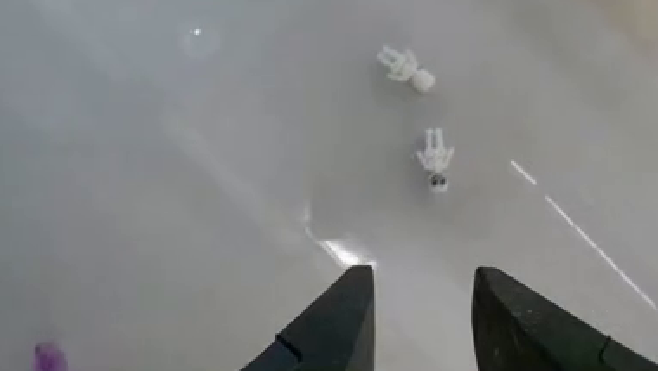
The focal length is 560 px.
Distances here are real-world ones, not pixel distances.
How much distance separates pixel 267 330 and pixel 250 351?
16 mm

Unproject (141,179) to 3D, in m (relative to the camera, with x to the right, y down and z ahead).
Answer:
(-0.105, -0.003, 0.331)

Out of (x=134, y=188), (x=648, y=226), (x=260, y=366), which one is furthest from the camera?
(x=134, y=188)

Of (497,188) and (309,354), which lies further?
(497,188)

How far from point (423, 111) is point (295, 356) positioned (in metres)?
0.255

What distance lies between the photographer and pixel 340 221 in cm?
31.8

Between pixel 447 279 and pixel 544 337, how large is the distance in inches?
9.55

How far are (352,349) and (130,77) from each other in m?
0.294

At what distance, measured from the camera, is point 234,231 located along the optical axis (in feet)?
1.066

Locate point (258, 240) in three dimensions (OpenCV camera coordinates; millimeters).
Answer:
(-39, 31, 323)

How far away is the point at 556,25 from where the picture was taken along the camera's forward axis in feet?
0.992

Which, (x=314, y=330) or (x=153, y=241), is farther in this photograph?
(x=153, y=241)

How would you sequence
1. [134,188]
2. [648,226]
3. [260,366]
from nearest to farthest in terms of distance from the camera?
[260,366], [648,226], [134,188]

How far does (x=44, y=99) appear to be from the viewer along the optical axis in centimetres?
33.7

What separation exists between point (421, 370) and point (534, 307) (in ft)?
0.806

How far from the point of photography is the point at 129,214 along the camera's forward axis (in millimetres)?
332

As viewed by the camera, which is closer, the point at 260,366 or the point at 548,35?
the point at 260,366

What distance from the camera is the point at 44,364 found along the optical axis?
0.340 m

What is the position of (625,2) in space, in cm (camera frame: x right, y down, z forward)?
(16.4, -10.1, 29.8)

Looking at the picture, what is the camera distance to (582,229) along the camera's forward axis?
30.2 cm

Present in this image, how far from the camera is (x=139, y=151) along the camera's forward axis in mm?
331

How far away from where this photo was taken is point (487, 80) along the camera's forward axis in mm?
307

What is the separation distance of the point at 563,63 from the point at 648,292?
0.137 meters
